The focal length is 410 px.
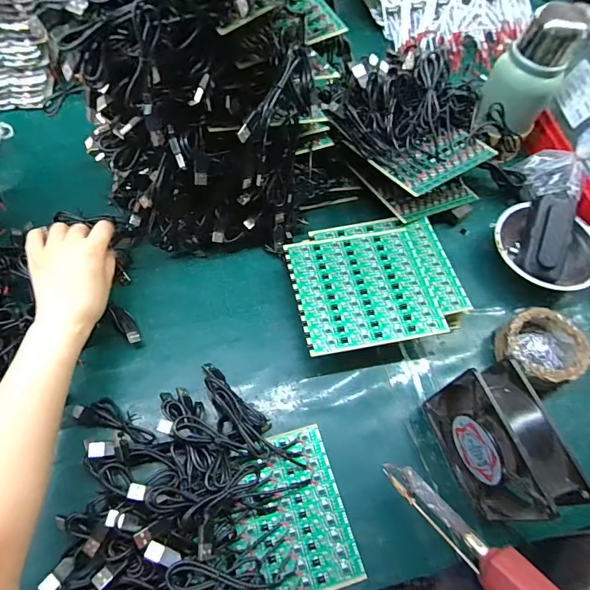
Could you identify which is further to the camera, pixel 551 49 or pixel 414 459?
pixel 551 49

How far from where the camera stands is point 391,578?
1.207ft

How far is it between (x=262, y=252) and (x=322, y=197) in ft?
0.382

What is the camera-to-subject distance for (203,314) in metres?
0.483

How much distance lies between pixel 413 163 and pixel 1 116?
621 mm

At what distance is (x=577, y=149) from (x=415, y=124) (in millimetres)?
219

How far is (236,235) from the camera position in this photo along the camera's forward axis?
0.511 m

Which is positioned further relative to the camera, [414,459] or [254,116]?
[414,459]

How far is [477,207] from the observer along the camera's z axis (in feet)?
1.962

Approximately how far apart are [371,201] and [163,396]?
0.382 m

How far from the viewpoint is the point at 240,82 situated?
15.68 inches

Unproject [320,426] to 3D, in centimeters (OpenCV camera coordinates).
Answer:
(2.7, 14.0, 42.9)

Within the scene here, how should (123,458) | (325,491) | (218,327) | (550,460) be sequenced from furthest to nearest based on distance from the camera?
(218,327), (325,491), (123,458), (550,460)

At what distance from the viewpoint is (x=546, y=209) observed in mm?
528

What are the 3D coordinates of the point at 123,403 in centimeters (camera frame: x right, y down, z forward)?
(-18.3, 11.6, 42.1)

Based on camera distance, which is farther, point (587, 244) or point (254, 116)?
point (587, 244)

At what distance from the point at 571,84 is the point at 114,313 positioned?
658 millimetres

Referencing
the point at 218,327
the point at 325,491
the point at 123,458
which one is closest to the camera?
the point at 123,458

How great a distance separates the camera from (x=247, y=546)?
36.8cm

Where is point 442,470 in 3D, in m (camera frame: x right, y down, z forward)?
(0.150, 0.180, 0.418)

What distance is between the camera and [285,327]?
1.577ft

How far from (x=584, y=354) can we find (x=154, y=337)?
1.581ft

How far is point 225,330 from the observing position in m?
0.477
